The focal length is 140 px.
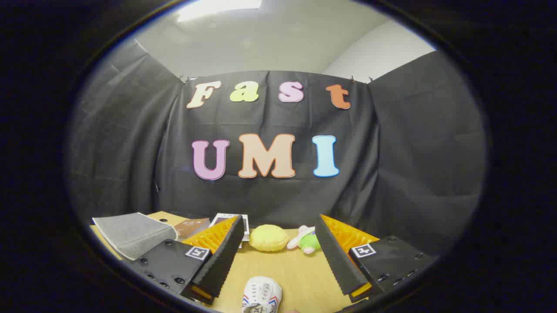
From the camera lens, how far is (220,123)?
3.365 feet

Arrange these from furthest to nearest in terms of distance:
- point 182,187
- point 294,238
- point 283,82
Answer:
point 283,82 > point 182,187 > point 294,238

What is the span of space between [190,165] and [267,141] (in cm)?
64.5

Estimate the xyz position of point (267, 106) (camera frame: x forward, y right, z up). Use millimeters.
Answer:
(1057, -114, 506)

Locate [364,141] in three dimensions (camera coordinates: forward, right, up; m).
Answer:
(0.991, 0.649, 0.191)

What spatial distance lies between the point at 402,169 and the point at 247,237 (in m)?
1.073

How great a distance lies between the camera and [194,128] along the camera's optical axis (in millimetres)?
1025

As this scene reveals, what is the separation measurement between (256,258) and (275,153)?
752mm

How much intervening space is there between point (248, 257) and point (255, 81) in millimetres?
1436

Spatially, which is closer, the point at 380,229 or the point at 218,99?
the point at 380,229

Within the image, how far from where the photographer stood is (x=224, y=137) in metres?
1.006

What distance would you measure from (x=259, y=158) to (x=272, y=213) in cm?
44.2

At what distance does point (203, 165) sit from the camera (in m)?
0.972

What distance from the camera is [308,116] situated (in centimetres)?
105.7

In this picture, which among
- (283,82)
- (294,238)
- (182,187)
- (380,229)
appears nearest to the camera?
(294,238)

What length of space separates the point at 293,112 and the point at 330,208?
0.862 m

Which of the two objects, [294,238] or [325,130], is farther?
[325,130]

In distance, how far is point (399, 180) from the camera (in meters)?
0.755

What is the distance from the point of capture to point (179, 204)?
89.2cm

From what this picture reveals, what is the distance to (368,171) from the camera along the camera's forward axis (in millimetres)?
951

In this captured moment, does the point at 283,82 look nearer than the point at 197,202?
No

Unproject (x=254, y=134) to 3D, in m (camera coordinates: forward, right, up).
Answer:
(1.009, -0.199, 0.233)

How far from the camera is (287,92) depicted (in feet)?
3.582
